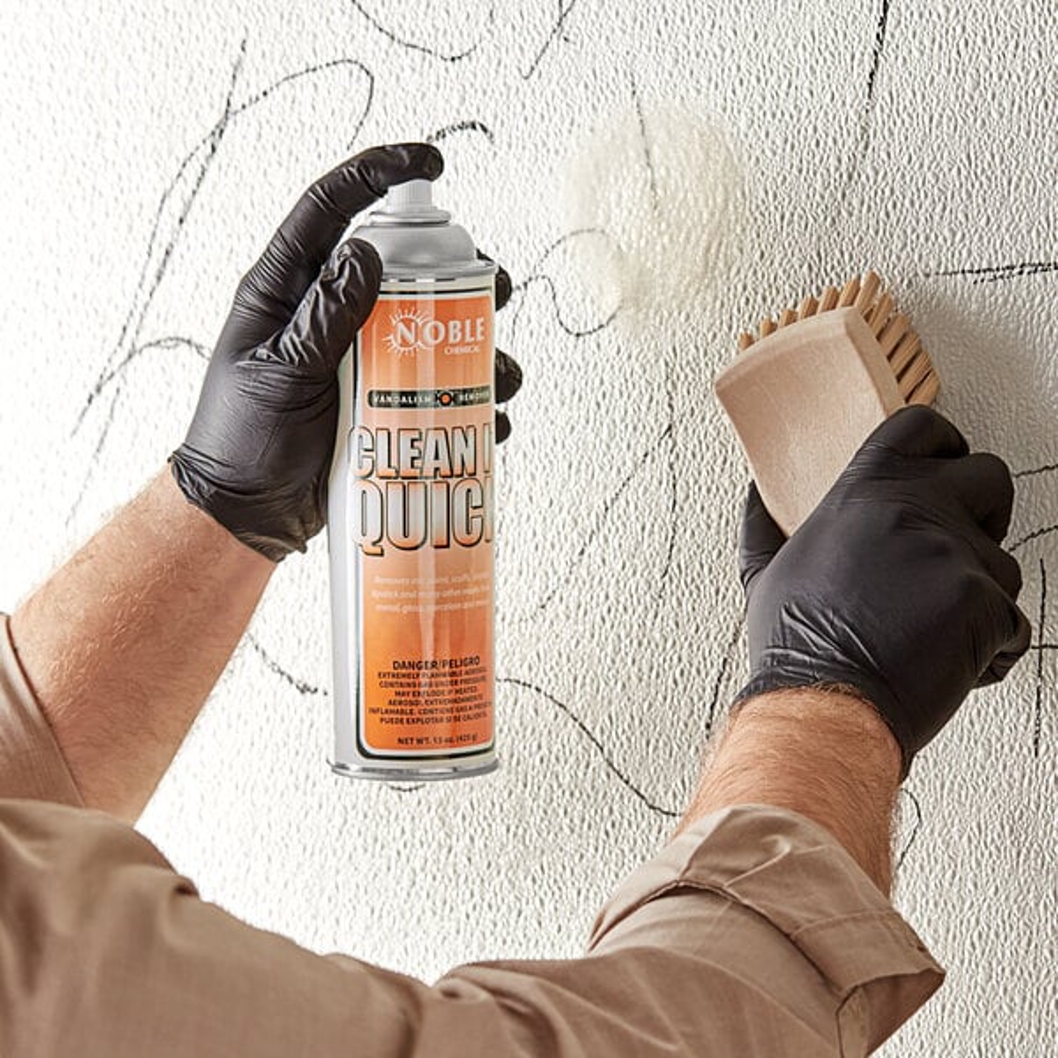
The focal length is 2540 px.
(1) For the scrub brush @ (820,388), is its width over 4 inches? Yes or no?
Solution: No.
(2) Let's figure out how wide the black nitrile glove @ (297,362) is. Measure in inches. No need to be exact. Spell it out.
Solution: Five inches.
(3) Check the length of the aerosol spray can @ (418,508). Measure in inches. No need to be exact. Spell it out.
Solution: Nine inches.
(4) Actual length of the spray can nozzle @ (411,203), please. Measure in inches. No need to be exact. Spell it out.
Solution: One inch.
